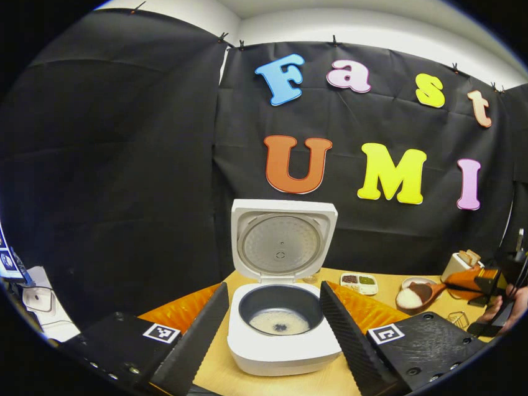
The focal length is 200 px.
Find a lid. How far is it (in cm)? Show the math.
Location: (281, 228)
Edge pixels: (231, 240), (329, 242)
Size in the image = √((329 - 231)² + (242 - 240)²) = 98 px
Real size ≈ 22.2 cm
Distance from the camera = focal length · real size / size in the image = 200 · 22.2 / 98 = 45.3 cm
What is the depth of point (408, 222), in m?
0.783
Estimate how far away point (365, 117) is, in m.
0.792
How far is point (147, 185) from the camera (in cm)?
65.8
